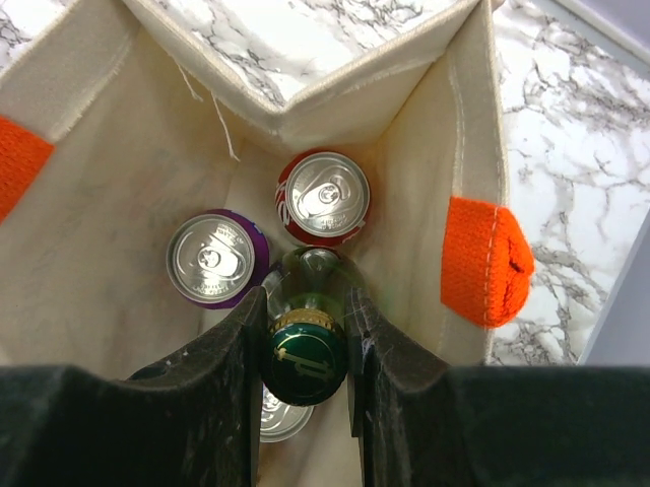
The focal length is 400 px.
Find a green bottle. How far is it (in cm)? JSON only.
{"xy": [308, 283], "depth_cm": 17.8}
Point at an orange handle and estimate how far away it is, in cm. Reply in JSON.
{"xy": [489, 263], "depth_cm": 11.8}
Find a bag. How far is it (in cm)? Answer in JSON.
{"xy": [140, 161], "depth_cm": 20.1}
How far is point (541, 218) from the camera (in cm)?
40.1
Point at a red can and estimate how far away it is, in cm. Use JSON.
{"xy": [323, 188], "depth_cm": 25.3}
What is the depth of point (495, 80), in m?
0.118
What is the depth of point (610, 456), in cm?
3.1
